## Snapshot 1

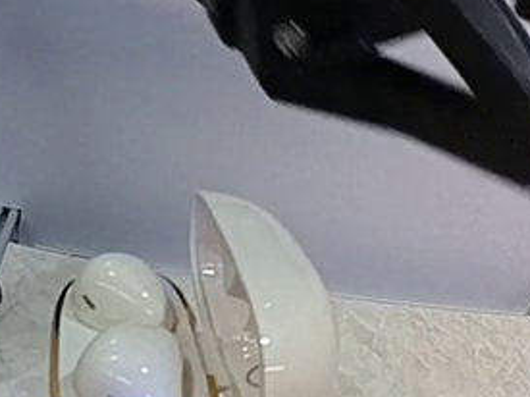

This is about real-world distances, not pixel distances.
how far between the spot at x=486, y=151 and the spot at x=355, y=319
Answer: 66.5 cm
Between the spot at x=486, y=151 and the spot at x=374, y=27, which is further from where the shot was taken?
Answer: The spot at x=374, y=27
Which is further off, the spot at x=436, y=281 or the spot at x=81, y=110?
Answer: The spot at x=436, y=281
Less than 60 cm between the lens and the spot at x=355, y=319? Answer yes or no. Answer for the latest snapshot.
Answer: No
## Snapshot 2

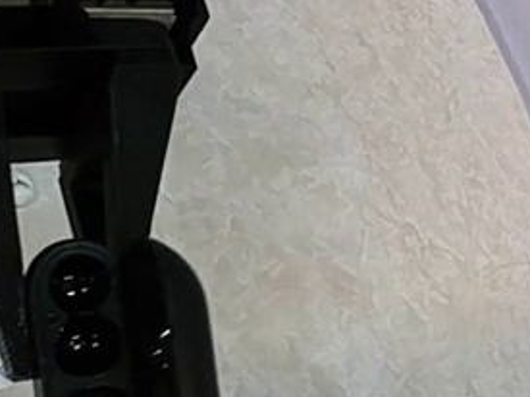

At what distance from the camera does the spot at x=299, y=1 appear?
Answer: 64.9 cm
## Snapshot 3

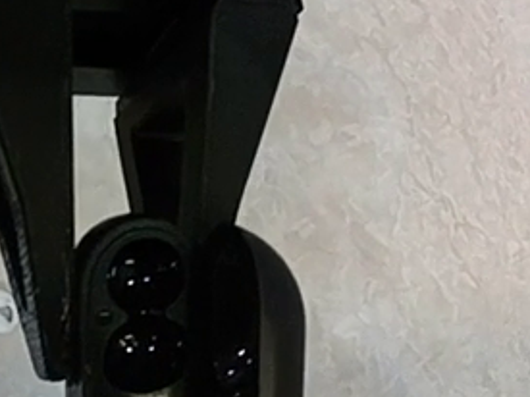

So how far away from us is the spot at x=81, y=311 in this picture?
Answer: 11.1 cm
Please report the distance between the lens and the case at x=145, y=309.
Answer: 11.8 cm
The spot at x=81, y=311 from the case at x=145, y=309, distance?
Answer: 1.2 cm
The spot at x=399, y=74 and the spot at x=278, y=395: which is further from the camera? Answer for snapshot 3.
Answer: The spot at x=399, y=74
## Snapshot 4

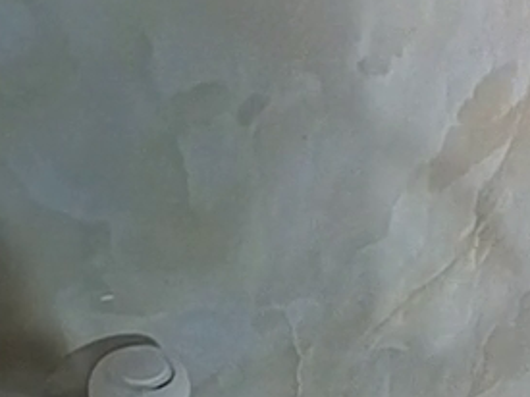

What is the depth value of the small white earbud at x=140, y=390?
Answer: 9.2 cm
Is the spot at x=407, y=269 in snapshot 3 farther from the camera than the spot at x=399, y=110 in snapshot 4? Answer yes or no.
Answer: Yes
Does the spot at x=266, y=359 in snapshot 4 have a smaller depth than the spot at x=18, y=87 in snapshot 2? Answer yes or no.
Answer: Yes
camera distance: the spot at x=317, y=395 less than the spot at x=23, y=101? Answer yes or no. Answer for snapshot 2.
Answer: No
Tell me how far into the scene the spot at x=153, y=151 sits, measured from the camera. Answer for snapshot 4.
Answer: 9.2 cm
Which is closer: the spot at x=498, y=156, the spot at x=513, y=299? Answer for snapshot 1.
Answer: The spot at x=498, y=156
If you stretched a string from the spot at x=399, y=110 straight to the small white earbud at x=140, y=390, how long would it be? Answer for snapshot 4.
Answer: 6.2 cm
